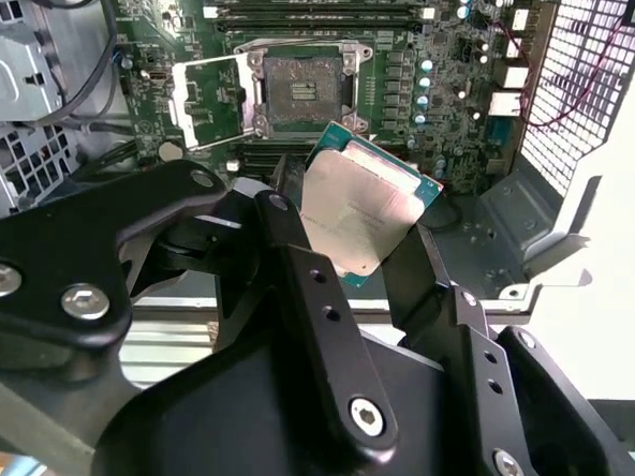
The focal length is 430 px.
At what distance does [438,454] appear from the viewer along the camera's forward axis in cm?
7.1

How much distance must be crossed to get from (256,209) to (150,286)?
0.031m

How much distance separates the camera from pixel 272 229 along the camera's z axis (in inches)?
3.86

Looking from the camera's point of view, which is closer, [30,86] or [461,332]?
[461,332]

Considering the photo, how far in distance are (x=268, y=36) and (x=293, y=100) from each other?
0.159ft

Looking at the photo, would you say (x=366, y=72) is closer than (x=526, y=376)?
No

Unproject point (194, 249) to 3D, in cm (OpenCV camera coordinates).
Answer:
(-2.9, 0.3, 10.2)

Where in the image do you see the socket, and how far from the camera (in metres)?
(301,91), 0.330 metres

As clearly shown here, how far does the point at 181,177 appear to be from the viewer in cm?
10.0

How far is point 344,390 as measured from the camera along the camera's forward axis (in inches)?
2.52

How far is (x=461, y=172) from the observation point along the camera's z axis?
0.366 meters

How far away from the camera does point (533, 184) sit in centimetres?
29.2

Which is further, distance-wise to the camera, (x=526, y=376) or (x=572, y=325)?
(x=572, y=325)

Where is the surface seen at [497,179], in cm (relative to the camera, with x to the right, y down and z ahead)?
(14.8, -4.8, 34.8)

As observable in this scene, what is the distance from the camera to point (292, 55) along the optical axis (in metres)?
0.315

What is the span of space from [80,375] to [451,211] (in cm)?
33.0

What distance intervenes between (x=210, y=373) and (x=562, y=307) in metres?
0.250

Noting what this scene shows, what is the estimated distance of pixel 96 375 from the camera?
0.208 feet
